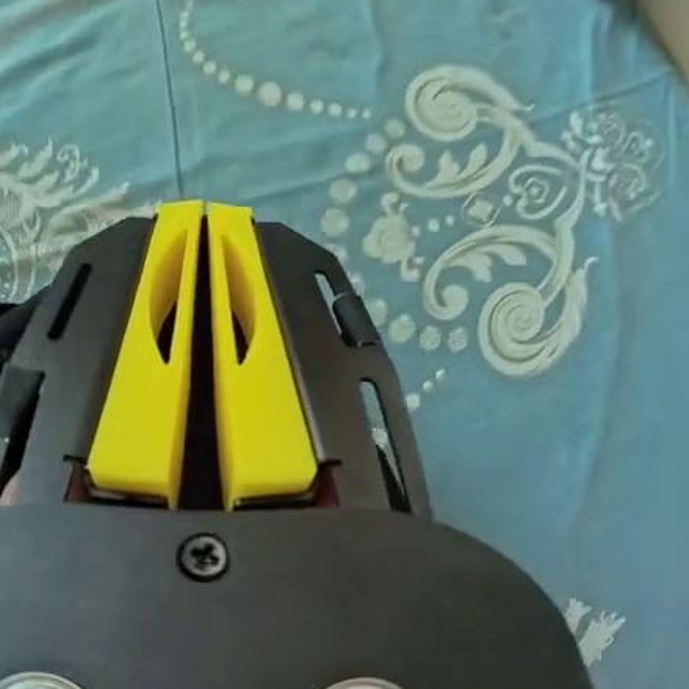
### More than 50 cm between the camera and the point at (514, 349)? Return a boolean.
False

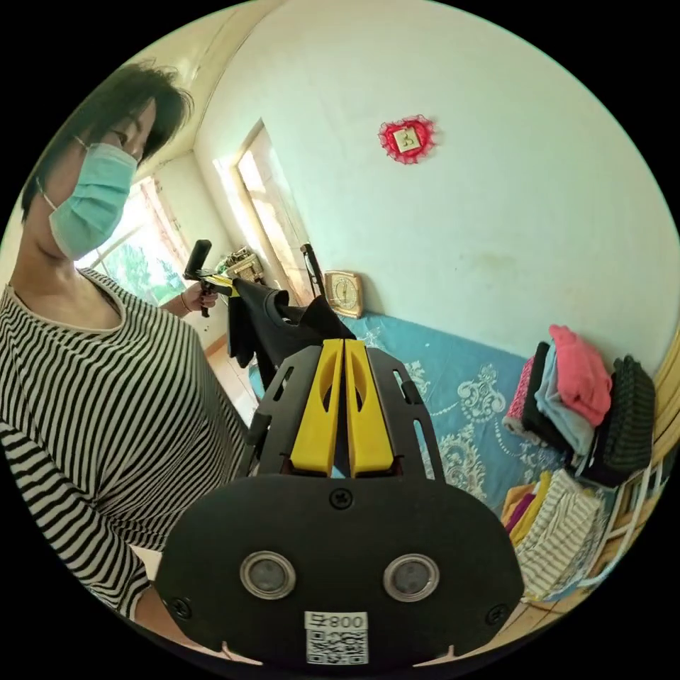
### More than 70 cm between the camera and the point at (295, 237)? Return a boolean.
True

